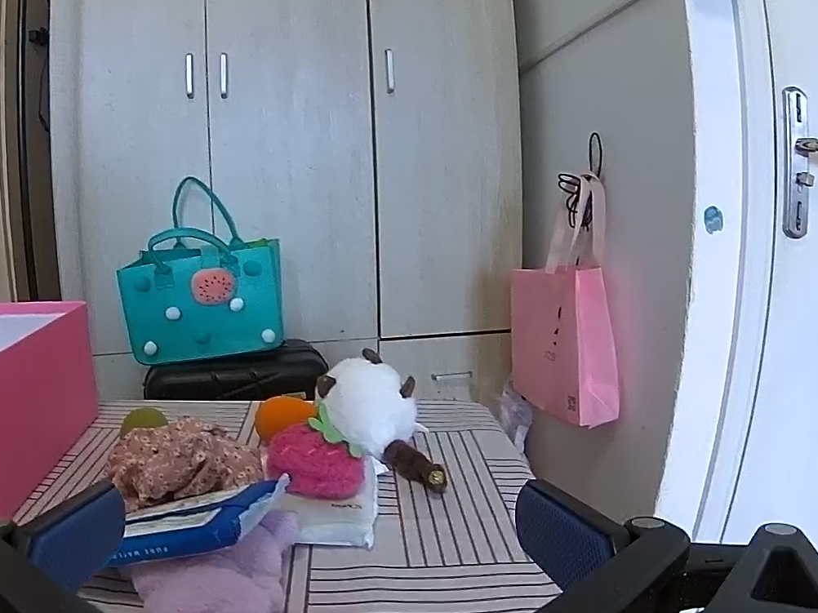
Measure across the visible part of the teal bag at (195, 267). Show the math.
Physical size ≈ 29.2 cm
Edge pixels: (118, 277), (279, 258)
Size in the image = √((279 − 118)² + (277 − 258)²) = 162 px
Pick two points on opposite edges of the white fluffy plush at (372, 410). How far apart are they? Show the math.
Physical size ≈ 7.0 cm
Edge pixels: (342, 362), (392, 442)
Size in the image = √((392 − 342)² + (442 − 362)²) = 94 px
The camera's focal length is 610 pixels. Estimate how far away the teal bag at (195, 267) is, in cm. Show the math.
Distance from the camera = focal length × physical size ÷ size in the image = 610 × 29.2 ÷ 162 = 110.0 cm
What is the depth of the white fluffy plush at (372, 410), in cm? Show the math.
Distance from the camera = focal length × physical size ÷ size in the image = 610 × 7.0 ÷ 94 = 45.4 cm
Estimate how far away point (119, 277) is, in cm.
104.1
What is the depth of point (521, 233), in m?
1.296
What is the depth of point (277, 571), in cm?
27.8
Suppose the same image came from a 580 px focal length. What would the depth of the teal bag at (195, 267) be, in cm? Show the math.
Distance from the camera = focal length × physical size ÷ size in the image = 580 × 29.2 ÷ 162 = 104.5 cm
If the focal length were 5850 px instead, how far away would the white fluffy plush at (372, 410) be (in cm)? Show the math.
Distance from the camera = focal length × physical size ÷ size in the image = 5850 × 7.0 ÷ 94 = 435.6 cm
